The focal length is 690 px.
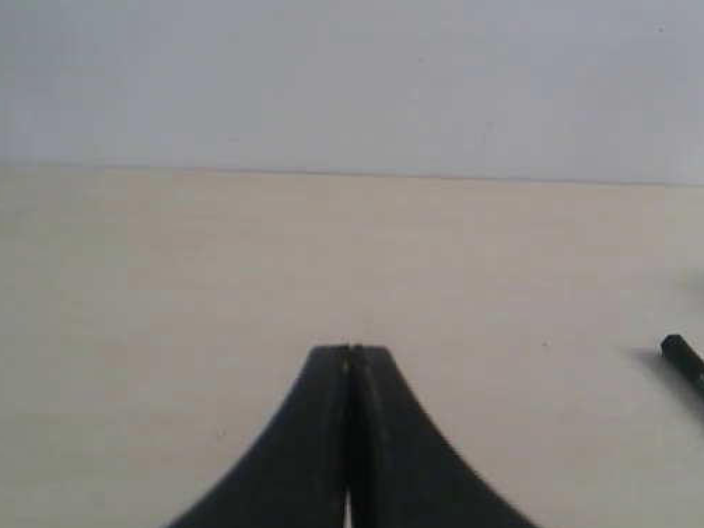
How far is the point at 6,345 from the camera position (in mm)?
436

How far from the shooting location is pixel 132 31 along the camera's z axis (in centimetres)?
60.8

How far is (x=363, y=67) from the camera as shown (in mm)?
649

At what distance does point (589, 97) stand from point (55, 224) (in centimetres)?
51.8

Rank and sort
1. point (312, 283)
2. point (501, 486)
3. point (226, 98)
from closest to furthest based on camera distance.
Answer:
point (501, 486) < point (312, 283) < point (226, 98)

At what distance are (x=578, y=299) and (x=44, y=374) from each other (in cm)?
37.7

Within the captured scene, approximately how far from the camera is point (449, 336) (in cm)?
47.9

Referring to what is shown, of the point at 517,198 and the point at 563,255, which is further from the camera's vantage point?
the point at 517,198

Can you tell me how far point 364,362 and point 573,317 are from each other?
0.435 metres

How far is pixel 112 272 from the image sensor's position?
1.689ft

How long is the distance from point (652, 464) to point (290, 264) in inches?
11.20

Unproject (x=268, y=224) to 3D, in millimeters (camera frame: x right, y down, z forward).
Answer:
(-73, -34, 599)

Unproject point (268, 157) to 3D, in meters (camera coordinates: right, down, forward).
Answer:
(-0.085, -0.108, 0.690)

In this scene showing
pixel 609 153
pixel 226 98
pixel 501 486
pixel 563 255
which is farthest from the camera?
pixel 609 153

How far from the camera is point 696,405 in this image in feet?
1.442

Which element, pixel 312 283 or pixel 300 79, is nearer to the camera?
pixel 312 283

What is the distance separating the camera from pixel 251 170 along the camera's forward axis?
0.696 meters

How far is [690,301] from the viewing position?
54.6 centimetres

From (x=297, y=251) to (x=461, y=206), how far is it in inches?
7.27

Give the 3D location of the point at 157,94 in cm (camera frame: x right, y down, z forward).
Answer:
(-18.4, -16.0, 64.3)

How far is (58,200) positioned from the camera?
1.988 ft

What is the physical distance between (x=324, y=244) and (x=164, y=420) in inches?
8.87

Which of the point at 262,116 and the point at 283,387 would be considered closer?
the point at 283,387
